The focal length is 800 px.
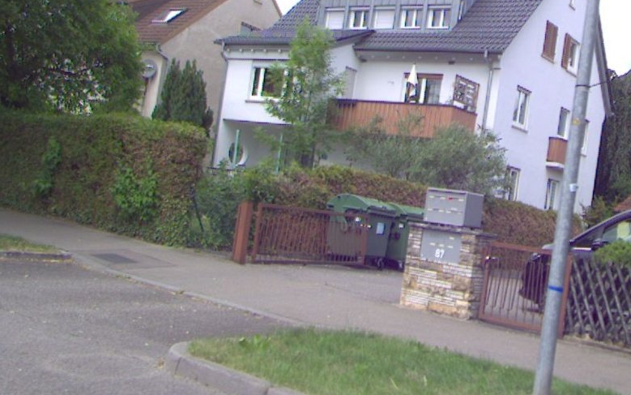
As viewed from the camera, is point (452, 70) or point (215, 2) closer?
point (452, 70)

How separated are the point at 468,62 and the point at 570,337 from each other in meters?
19.1

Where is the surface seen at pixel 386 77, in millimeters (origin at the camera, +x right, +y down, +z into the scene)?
(2678, -4261, 29446)

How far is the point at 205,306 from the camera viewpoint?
9976 millimetres

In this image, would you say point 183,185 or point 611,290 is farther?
point 183,185

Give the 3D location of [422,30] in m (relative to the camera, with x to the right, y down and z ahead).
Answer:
(3.97, -5.89, 29.13)

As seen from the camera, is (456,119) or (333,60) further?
(333,60)

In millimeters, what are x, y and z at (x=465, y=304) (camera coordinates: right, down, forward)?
(1910, 1310, 10008)

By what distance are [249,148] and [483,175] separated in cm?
1303

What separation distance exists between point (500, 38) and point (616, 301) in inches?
748

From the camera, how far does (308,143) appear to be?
88.4ft

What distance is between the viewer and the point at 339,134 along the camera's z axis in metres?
27.6

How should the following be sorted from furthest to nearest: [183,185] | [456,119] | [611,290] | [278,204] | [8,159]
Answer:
[456,119] → [8,159] → [278,204] → [183,185] → [611,290]

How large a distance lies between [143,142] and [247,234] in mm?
2902

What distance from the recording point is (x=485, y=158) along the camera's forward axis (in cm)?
2253

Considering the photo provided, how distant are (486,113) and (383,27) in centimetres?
636

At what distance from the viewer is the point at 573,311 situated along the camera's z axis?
29.4 ft

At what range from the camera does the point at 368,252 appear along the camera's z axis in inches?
656

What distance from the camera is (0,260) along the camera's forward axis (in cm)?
1175

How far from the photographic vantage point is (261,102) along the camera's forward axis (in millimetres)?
30671

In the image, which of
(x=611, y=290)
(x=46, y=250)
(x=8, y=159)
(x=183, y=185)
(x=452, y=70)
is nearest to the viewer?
(x=611, y=290)

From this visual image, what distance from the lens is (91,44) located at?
19.8m

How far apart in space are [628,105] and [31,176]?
89.3ft
